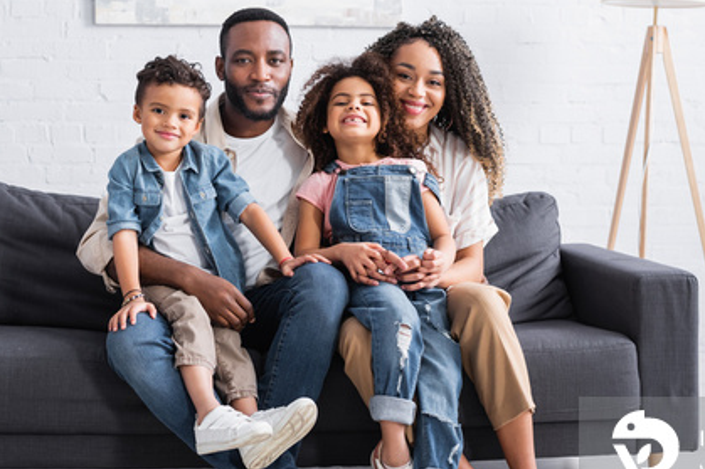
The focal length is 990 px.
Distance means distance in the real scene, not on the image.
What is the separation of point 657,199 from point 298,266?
2.28 m

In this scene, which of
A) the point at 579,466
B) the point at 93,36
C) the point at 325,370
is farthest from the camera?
the point at 93,36

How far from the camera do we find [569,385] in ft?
6.76

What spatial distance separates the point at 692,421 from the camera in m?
2.12

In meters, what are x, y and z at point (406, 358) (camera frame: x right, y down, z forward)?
(0.10, 0.23, 1.87)

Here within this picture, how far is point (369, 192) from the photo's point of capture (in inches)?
83.6

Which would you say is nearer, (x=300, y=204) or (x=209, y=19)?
(x=300, y=204)

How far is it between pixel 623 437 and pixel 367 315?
610 millimetres

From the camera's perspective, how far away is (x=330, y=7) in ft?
11.9

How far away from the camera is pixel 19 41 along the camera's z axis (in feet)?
11.7

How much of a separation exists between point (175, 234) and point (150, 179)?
0.13 meters

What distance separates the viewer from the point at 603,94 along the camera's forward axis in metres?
3.81

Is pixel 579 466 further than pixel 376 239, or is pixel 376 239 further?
pixel 579 466

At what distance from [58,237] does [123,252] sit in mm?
396

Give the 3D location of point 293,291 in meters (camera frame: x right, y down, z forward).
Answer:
(-0.12, 0.11, 1.98)

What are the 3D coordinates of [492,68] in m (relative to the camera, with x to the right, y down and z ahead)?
(0.53, -0.63, 3.76)

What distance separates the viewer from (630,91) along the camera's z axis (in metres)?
3.81

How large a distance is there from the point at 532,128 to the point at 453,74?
1.49m

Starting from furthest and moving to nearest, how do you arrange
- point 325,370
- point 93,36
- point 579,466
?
point 93,36
point 579,466
point 325,370

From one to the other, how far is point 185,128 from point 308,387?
608mm

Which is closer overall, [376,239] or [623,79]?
[376,239]

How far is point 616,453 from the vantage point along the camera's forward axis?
2.10 meters

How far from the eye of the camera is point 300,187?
2.20m
